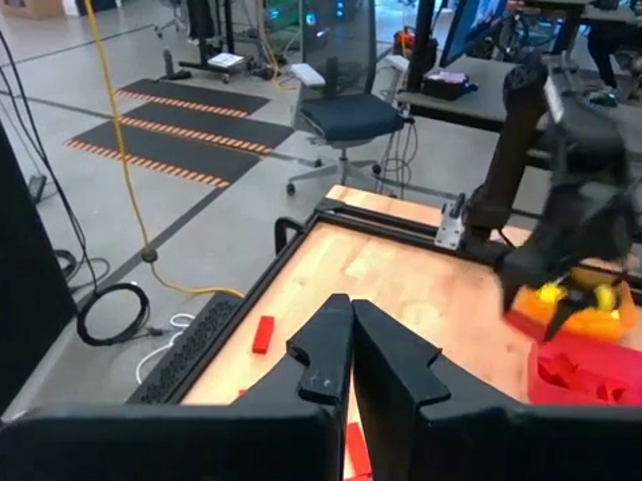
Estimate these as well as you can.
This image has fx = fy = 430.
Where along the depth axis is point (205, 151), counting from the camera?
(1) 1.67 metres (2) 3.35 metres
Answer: (2) 3.35 metres
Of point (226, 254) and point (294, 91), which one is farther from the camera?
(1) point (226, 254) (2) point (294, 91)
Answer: (2) point (294, 91)
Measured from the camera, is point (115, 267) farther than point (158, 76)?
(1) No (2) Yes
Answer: (1) No
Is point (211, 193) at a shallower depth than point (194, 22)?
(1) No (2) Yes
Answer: (2) Yes
